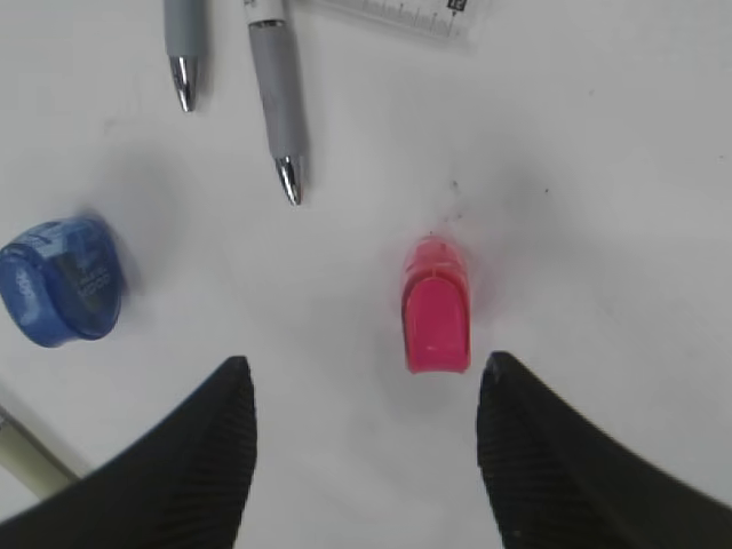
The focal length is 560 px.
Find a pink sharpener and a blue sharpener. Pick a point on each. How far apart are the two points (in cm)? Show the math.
Pink sharpener: at (436, 315), depth ≈ 15.4 cm
Blue sharpener: at (64, 281), depth ≈ 17.2 cm
Difference in the image plane ≈ 11.1 cm
Depth difference = 17.2 - 15.4 = 1.8 cm
Distance = sqrt(difference in the image plane^2 + depth difference^2) = sqrt(11.1^2 + 1.8^2) = 11.2 cm
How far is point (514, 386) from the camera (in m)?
0.10
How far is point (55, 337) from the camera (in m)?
0.17
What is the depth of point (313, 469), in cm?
21.2
